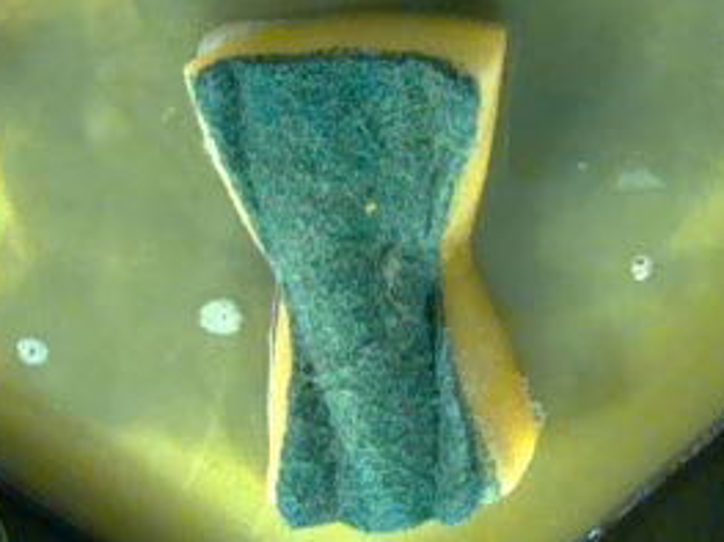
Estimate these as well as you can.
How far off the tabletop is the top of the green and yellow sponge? Measured up from the tabletop, the highest point of the green and yellow sponge is at 39mm.
